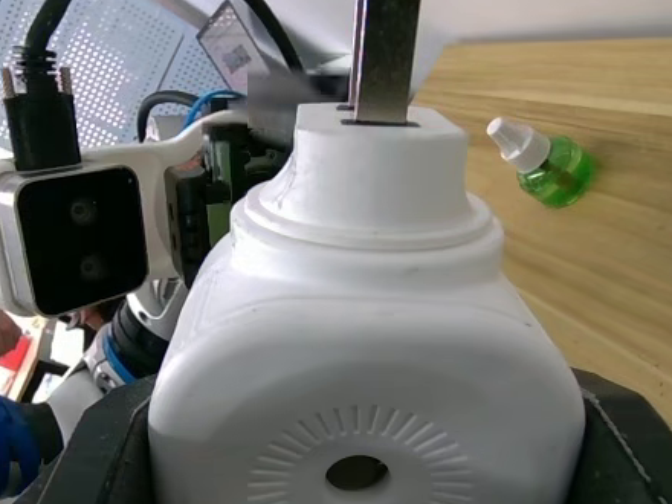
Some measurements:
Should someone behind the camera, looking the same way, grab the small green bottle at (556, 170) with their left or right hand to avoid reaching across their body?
right
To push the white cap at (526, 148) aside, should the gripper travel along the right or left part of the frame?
right
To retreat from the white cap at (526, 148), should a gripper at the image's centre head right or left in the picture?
left
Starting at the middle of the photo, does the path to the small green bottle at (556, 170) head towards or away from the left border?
away from
